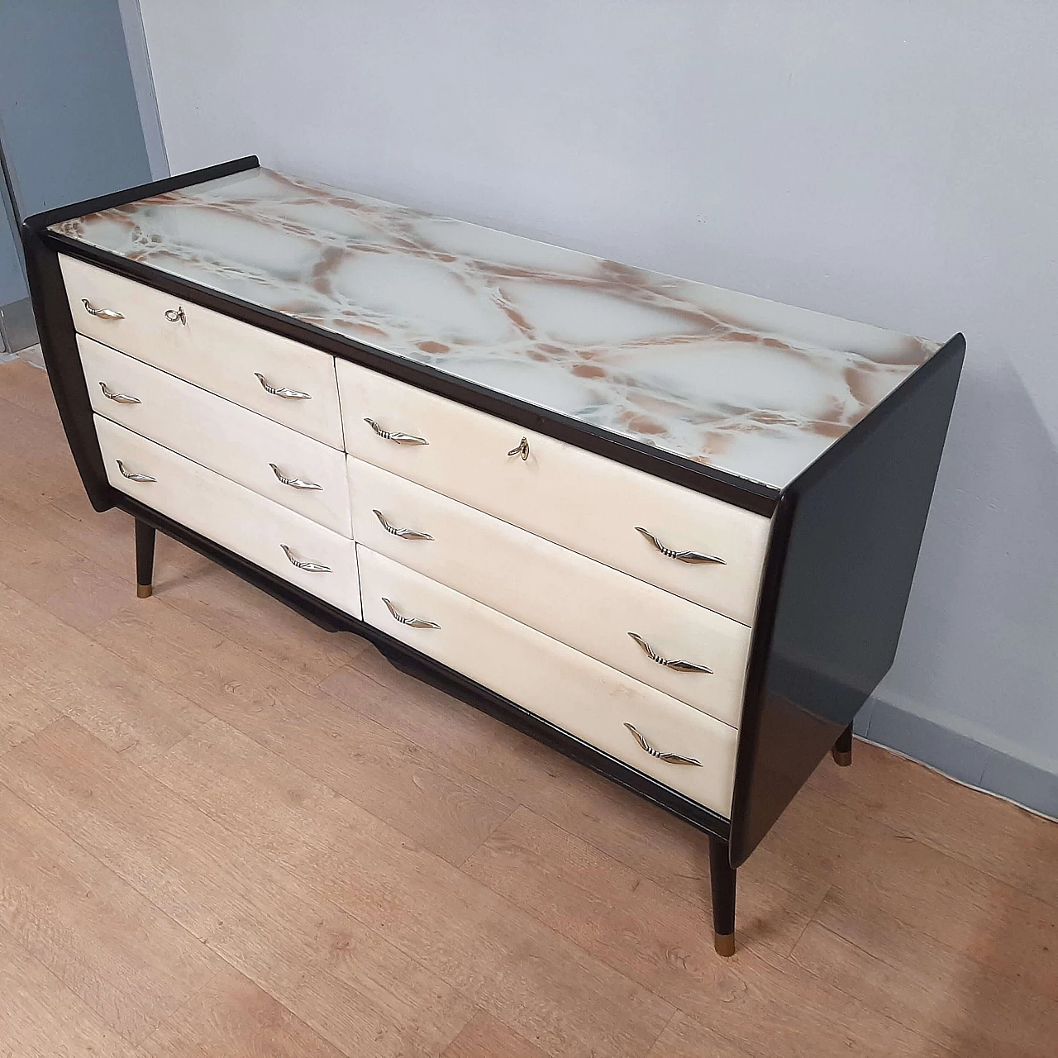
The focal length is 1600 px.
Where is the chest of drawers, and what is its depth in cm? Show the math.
Position in the image: (513, 469)
Endpoints: (30, 267), (894, 628)
Size in pixels = sqrt((894 - 30)^2 + (628 - 267)^2) = 936 px
Real size ≈ 142.2 cm
Distance = focal length * real size / size in pixels = 1600 * 142.2 / 936 = 243.1 cm
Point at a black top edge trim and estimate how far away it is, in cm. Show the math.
Position in the image: (440, 385)
Endpoints: (44, 237), (774, 507)
Size in pixels = sqrt((774 - 44)^2 + (507 - 237)^2) = 778 px
Real size ≈ 111.0 cm
Distance = focal length * real size / size in pixels = 1600 * 111.0 / 778 = 228.3 cm
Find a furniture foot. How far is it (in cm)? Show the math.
Position in the image: (722, 896)
Endpoints: (718, 838), (726, 958)
Size in pixels = sqrt((726 - 718)^2 + (958 - 838)^2) = 120 px
Real size ≈ 18.1 cm
Distance = focal length * real size / size in pixels = 1600 * 18.1 / 120 = 241.3 cm
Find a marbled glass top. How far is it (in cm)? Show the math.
Position in the image: (529, 321)
Endpoints: (59, 226), (872, 403)
Size in pixels = sqrt((872 - 59)^2 + (403 - 226)^2) = 832 px
Real size ≈ 128.8 cm
Distance = focal length * real size / size in pixels = 1600 * 128.8 / 832 = 247.7 cm
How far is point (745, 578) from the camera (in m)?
2.113
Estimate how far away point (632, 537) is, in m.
2.204
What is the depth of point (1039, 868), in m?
2.603
